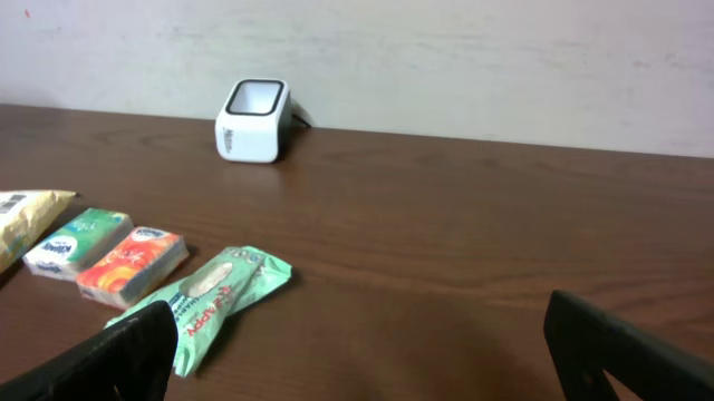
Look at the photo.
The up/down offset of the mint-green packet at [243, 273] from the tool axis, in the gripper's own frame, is 10.5 cm down.
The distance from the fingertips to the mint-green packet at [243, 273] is 21.8 cm.
